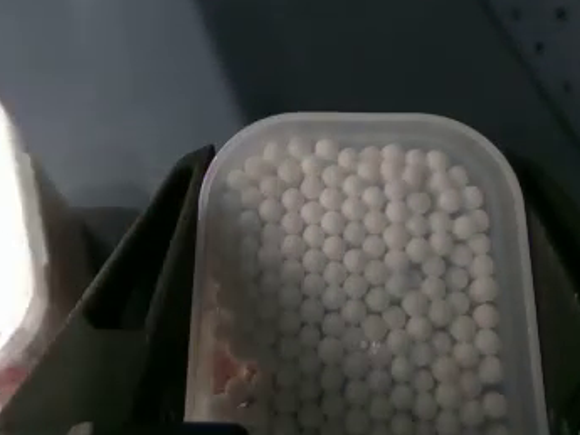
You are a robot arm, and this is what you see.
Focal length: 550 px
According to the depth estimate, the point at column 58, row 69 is 11.1 in from the camera.
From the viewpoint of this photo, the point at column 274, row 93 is 11.2 in away.
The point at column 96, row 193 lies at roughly 10.1 in from the camera.
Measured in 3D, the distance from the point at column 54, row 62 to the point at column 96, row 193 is 3.2 in.
